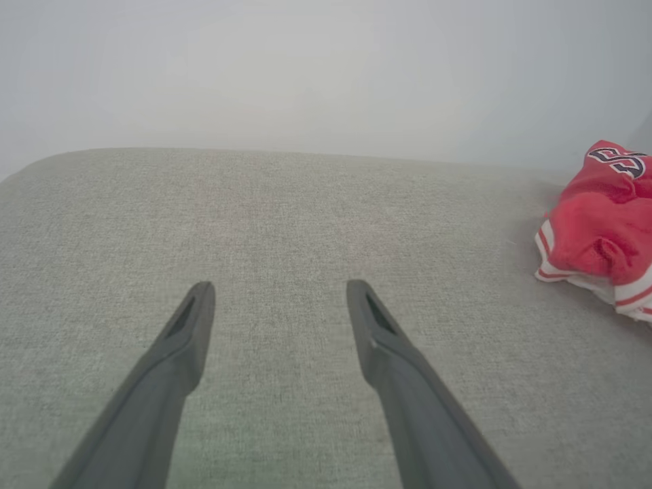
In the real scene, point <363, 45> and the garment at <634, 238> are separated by 16 inches, point to point.
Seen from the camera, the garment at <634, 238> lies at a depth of 9 inches.
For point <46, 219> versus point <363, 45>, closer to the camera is point <46, 219>.
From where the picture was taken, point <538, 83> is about 23 inches away.
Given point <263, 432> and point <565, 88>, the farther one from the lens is point <565, 88>.
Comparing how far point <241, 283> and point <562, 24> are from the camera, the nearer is point <241, 283>.
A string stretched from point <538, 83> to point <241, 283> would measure 24 inches.
